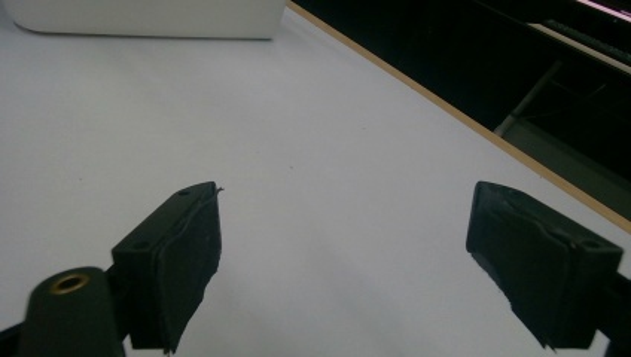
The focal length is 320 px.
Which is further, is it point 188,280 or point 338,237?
point 338,237

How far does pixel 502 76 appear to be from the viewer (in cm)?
165.6

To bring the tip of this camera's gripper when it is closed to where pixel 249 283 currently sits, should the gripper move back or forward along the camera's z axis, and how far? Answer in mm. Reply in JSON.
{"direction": "forward", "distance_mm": 56}

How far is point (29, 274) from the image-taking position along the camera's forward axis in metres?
0.138

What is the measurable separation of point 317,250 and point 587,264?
149 millimetres

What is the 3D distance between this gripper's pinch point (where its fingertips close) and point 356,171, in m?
0.162

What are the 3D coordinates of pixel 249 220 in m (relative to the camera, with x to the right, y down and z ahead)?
(-0.040, 0.026, 0.199)

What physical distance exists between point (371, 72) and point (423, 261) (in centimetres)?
31.4

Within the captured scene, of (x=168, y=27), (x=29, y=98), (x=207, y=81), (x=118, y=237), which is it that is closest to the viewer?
(x=118, y=237)

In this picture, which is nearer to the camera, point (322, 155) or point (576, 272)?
point (576, 272)

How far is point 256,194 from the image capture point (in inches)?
8.52

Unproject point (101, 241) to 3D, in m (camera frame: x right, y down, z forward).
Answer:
(-0.105, 0.031, 0.159)

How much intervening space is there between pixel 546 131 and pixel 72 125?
184.8 centimetres

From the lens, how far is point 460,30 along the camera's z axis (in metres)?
1.640

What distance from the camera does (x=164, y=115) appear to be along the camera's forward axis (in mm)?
244

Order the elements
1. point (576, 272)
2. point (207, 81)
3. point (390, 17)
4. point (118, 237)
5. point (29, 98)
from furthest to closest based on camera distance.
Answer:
point (390, 17) → point (207, 81) → point (29, 98) → point (118, 237) → point (576, 272)

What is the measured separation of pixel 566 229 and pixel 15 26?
38.2 centimetres

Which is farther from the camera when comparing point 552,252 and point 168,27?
point 168,27

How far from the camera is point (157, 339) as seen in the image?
66 millimetres

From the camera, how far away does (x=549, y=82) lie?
4.627 feet

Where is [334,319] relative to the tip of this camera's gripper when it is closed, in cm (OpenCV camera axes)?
(0.1, 6.8, 5.8)

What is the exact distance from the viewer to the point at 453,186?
30.6 centimetres

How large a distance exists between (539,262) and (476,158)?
1.076 ft

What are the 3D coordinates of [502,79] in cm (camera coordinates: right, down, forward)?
(96.7, -50.9, 165.8)

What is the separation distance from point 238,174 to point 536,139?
5.627ft

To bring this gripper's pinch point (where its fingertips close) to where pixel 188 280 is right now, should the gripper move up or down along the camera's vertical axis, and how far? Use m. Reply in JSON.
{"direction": "down", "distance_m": 0.017}

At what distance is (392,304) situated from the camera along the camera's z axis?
0.188 metres
